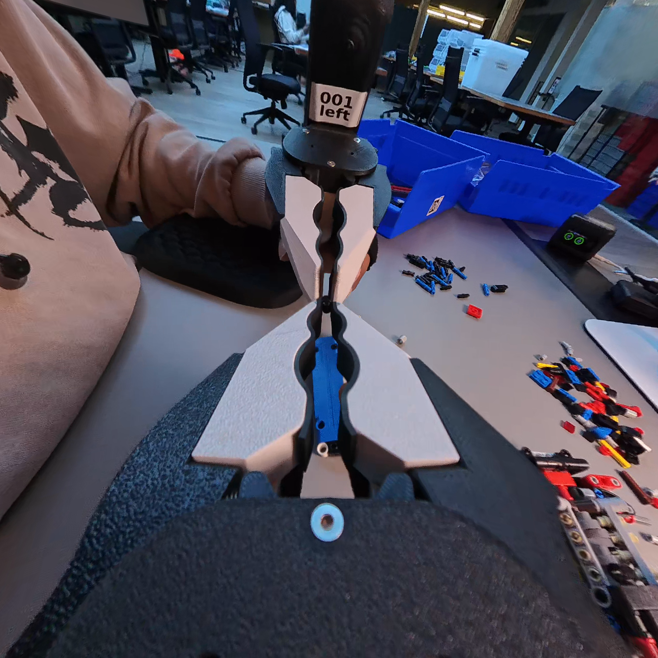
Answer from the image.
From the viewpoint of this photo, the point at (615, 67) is 145.5 inches away.
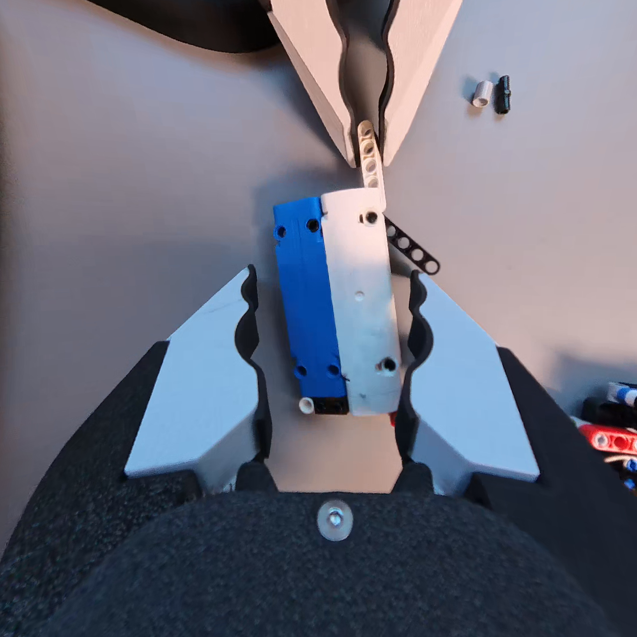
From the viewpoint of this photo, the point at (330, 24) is 3.9 inches away.
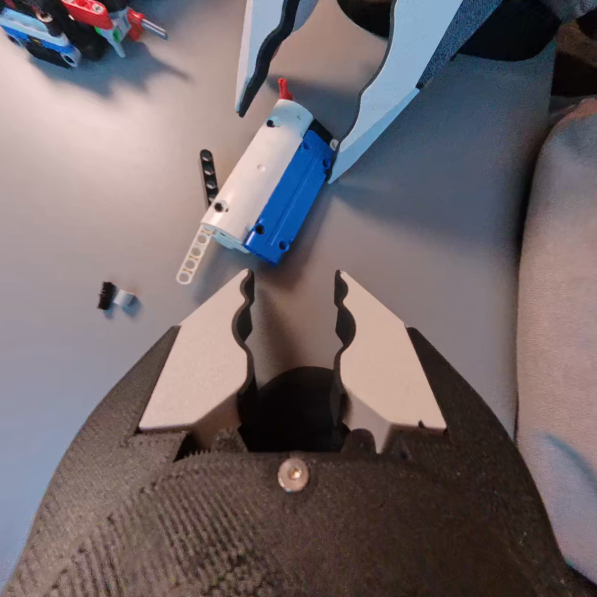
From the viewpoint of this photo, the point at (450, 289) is 7.0 inches away.
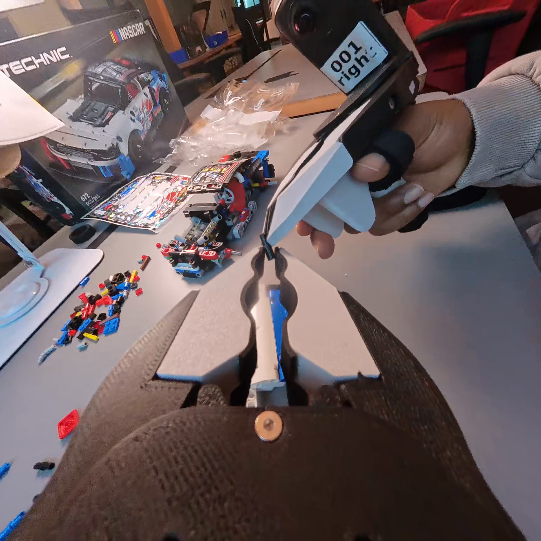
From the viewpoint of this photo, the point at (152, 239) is 14.9 inches away.
